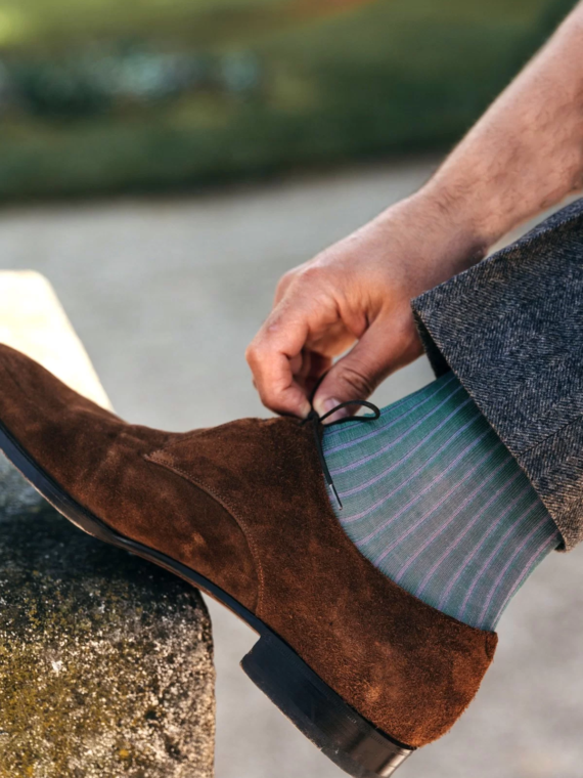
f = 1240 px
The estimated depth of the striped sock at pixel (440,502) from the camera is 591 mm.
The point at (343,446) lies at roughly 610 mm from the camera.
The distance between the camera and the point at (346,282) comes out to 641 mm.
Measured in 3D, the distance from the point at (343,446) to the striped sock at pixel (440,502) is 56 mm.
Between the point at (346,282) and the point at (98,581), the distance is 198 mm.
